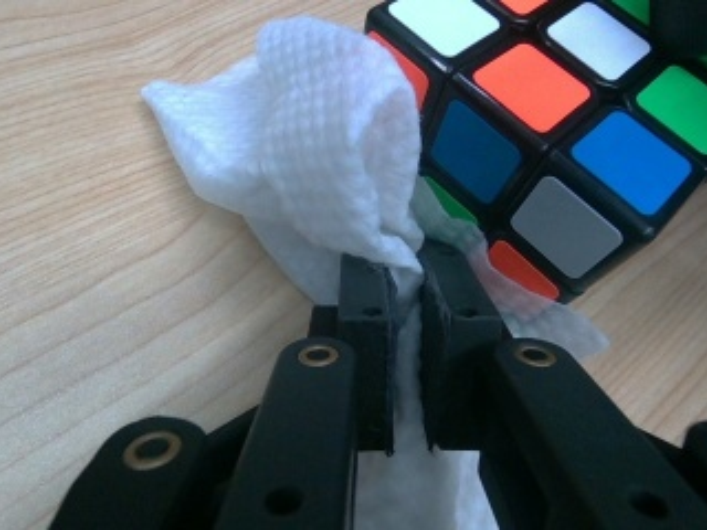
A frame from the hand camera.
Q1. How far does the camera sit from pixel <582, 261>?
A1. I'd say 7.7 centimeters.

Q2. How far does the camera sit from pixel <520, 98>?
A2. I'd say 7.4 centimeters.

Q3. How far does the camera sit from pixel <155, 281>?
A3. I'd say 11.1 centimeters.

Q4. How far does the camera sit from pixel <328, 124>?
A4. I'd say 7.3 centimeters.

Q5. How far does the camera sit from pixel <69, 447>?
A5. I'd say 9.5 centimeters.

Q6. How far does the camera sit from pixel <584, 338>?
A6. I'd say 10.2 centimeters.

